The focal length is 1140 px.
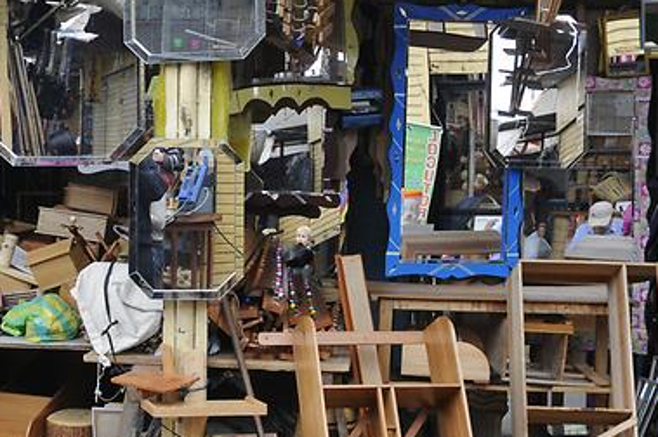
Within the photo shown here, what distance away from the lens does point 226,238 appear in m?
5.29

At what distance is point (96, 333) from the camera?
5.72 meters

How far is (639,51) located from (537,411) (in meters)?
2.28

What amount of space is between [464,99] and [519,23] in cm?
52

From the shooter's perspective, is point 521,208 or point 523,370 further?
point 521,208

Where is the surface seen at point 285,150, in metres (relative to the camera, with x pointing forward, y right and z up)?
(6.26, -0.24, 0.38)

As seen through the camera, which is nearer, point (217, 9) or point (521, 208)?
point (217, 9)

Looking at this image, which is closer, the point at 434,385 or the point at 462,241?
the point at 434,385

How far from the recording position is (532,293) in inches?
235

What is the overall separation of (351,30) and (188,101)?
1.54 meters

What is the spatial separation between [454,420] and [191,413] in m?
1.12

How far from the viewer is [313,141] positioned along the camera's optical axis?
6299 mm

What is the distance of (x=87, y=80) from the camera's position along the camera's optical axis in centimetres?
554

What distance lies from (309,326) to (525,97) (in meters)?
2.30

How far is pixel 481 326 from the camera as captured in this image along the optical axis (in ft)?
21.4

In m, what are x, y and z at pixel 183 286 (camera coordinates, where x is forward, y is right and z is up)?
(5.20, -0.67, -0.31)

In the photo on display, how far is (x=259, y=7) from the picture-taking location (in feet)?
16.8

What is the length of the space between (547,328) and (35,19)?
10.1ft

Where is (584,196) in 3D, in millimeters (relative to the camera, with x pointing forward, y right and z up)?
(6922, 1474, 132)

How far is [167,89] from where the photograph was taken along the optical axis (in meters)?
5.24

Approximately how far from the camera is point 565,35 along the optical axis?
21.9ft
